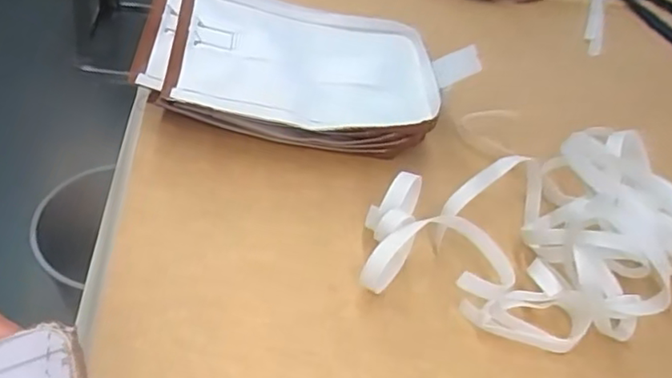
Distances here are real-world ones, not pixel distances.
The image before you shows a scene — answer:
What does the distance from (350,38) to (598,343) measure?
259 millimetres

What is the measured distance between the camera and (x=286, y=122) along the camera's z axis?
375mm

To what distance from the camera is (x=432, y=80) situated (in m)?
0.42

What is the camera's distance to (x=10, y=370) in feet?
0.61

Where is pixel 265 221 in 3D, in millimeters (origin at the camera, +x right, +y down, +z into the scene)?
(-42, 19, 360)

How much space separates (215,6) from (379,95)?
0.14 metres

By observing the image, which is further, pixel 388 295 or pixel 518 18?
pixel 518 18

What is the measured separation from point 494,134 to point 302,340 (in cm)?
22.0

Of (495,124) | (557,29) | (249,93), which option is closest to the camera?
(249,93)

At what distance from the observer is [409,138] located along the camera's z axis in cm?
40.3

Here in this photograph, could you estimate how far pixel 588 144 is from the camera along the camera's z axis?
0.36 m

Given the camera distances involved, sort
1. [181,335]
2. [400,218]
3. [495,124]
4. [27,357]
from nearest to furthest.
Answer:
[27,357]
[181,335]
[400,218]
[495,124]

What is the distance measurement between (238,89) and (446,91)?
142 mm

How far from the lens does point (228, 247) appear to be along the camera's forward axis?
0.34m

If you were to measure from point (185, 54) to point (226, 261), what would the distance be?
14.5 cm

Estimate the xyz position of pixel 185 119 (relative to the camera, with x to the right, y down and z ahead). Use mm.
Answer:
(-103, -47, 407)

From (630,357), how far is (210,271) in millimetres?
231

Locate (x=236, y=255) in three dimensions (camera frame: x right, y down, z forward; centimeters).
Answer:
(-5.6, 3.8, 34.0)

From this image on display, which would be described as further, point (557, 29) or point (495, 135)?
point (557, 29)

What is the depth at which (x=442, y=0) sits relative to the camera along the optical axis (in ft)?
1.94

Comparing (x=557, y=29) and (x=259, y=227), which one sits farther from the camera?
(x=557, y=29)

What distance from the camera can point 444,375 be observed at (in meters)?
0.31

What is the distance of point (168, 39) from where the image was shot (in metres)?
0.40
